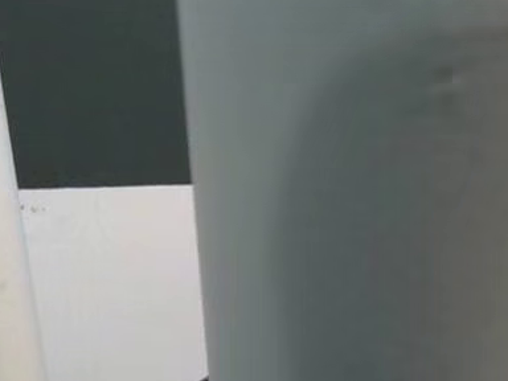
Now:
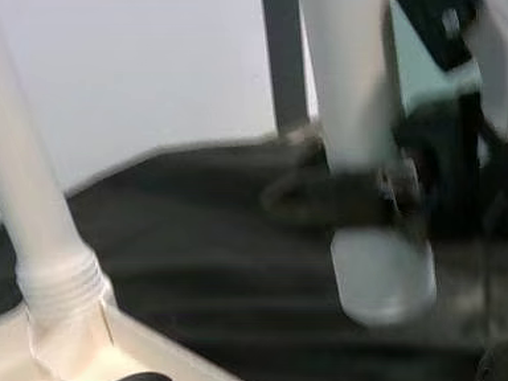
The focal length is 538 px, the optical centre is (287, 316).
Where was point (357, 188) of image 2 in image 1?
out of view
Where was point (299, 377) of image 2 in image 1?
out of view
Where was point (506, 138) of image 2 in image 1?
out of view
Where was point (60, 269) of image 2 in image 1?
out of view
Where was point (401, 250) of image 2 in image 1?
out of view
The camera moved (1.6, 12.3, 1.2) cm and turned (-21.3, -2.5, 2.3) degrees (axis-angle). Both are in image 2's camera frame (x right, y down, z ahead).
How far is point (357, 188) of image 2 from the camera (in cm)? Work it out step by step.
Match in image 1: out of view, so can't triangulate
Estimated depth ≈ 21.0 cm
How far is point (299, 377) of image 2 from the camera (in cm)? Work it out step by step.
Match in image 1: out of view, so can't triangulate
Estimated depth ≈ 29.1 cm
